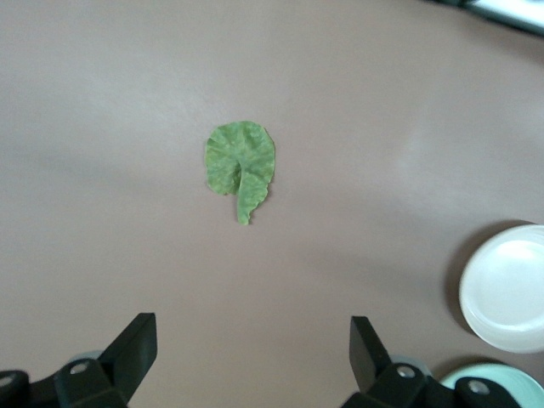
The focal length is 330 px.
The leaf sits 349mm from the gripper's fingertips.
